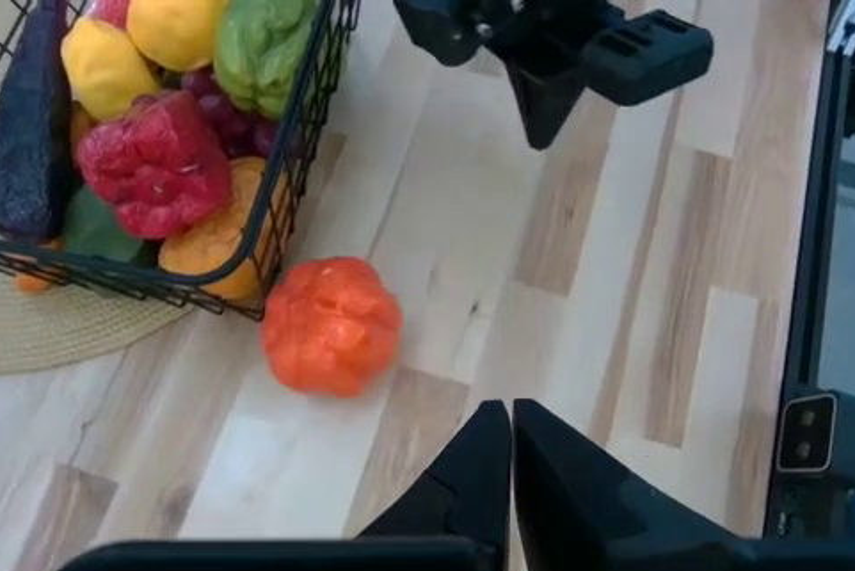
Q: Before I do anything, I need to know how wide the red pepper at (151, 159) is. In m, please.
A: 0.065 m
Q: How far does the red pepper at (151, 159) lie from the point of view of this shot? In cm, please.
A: 27.6 cm
